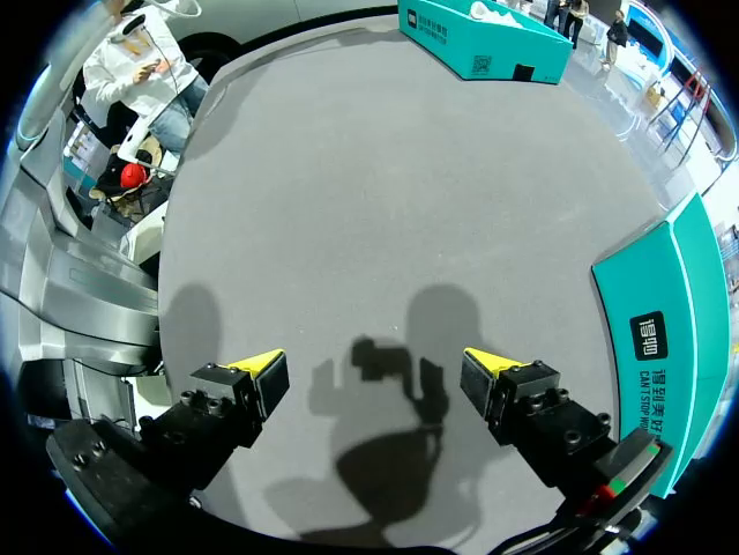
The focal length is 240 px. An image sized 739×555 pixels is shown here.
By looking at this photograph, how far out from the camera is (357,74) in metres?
0.382

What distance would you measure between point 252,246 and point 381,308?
17.8cm

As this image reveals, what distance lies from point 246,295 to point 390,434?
0.222 m

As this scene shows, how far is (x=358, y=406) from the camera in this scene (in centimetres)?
21.3

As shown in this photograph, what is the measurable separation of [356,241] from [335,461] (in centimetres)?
24.5

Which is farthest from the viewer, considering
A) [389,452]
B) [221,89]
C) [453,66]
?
[221,89]

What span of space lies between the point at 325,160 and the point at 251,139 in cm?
17.5

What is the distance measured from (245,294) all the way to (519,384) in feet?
0.932

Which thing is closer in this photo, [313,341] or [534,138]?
[313,341]

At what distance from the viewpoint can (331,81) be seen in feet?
1.257

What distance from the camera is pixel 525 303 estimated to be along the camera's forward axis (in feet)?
0.738

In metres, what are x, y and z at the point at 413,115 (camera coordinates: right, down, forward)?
(0.060, -0.234, 0.323)

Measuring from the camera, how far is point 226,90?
454mm

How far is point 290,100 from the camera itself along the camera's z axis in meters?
0.377

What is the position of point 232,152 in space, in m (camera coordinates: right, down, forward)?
(-0.254, -0.204, 0.348)

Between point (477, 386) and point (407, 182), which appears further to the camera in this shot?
point (407, 182)

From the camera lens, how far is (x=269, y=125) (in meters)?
0.357

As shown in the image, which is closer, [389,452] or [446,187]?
[389,452]

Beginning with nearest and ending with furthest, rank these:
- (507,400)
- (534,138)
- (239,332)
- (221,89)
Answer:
(507,400)
(239,332)
(534,138)
(221,89)

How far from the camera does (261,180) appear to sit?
1.027ft

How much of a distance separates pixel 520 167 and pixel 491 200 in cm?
8.5

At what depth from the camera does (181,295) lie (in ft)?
0.895

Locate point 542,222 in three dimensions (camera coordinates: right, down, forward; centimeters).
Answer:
(20.8, -5.4, 25.0)
